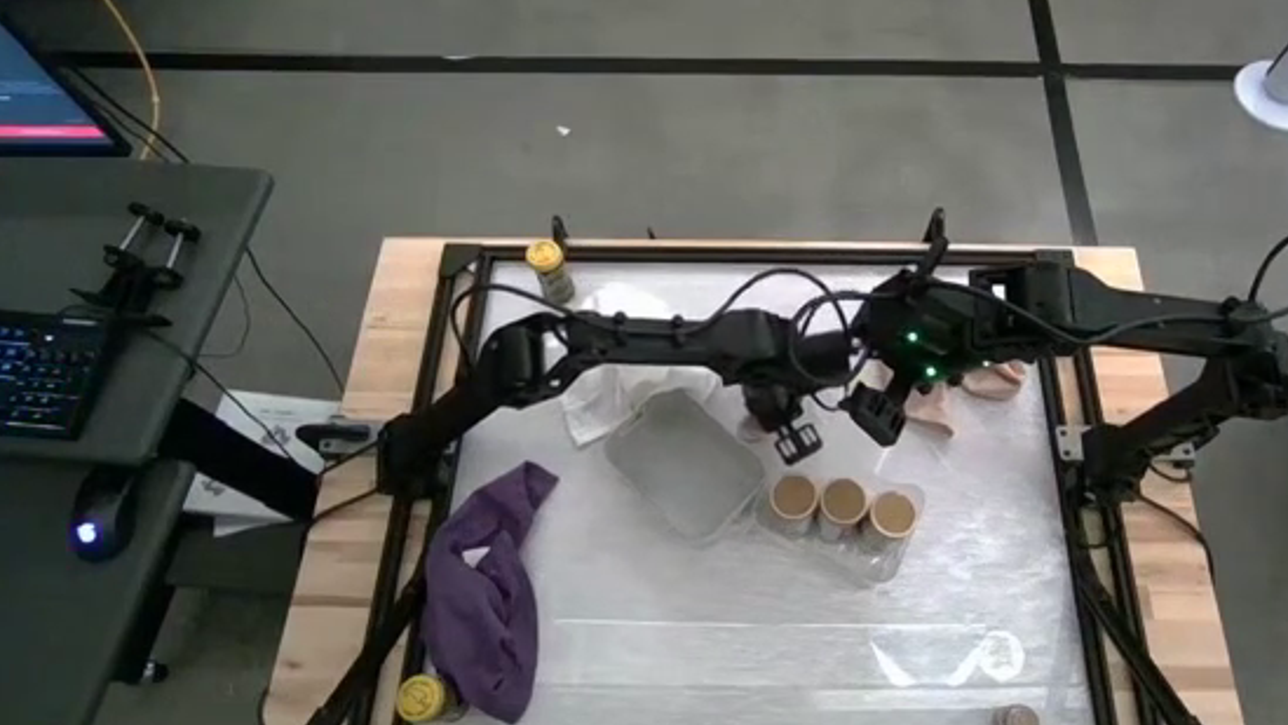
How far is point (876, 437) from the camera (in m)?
0.723
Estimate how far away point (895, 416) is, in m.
0.721
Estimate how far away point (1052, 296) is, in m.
0.600
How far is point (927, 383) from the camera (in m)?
0.736
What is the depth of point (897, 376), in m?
0.744
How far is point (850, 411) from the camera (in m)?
0.717
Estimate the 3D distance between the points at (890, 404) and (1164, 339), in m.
0.239
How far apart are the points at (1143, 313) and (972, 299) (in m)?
0.138
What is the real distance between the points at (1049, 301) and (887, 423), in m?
0.190
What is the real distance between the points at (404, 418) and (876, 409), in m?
0.576
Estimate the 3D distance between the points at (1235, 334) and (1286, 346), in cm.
10.8
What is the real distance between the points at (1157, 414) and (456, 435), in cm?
79.5
